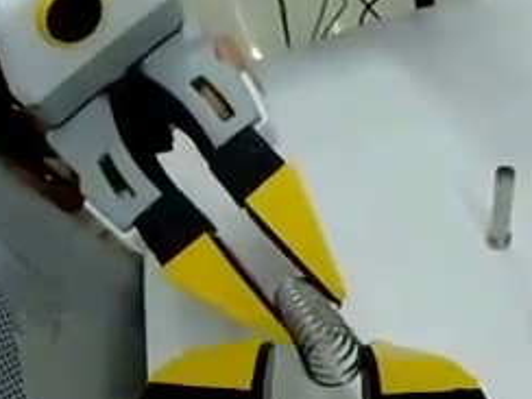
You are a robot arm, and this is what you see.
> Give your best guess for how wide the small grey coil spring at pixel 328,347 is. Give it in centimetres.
About 1.5 centimetres, judging by the image.
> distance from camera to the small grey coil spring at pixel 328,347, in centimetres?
Approximately 11.4 centimetres.
